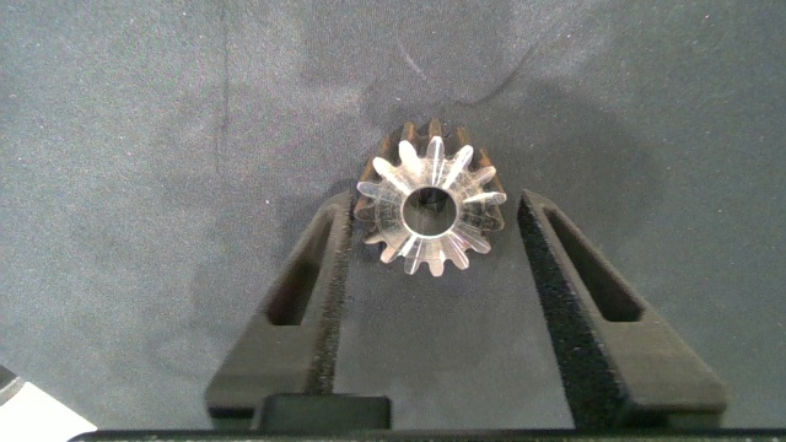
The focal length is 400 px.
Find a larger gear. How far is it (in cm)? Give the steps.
Position in the image: (430, 188)
Opposite edges: (382, 157), (475, 251)
Apparent size = √((475 - 382)² + (251 - 157)²) = 132 px
True size ≈ 3.8 cm
Distance from the camera = focal length · true size / apparent size = 400 · 3.8 / 132 = 11.5 cm
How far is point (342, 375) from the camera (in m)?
0.173
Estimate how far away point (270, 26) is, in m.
0.116
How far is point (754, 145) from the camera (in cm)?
12.2
